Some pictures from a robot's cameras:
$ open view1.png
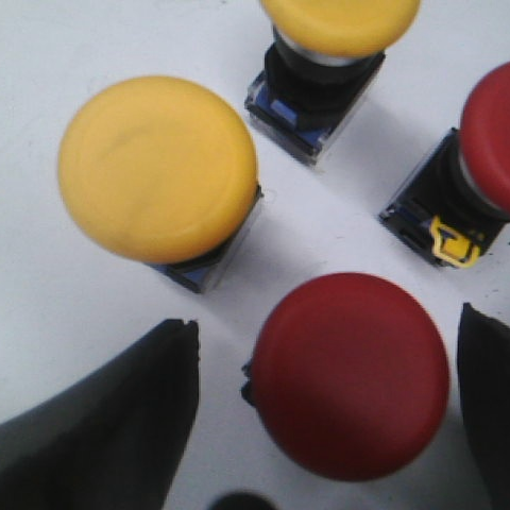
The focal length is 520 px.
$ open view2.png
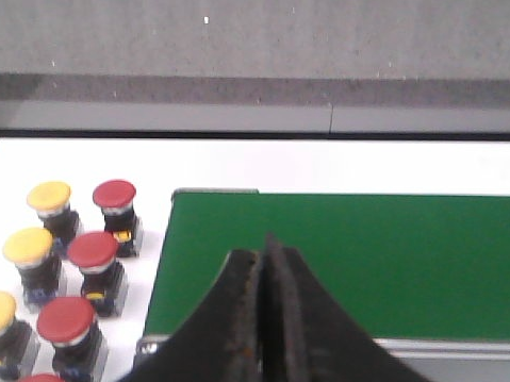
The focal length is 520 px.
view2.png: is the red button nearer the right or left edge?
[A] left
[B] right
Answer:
A
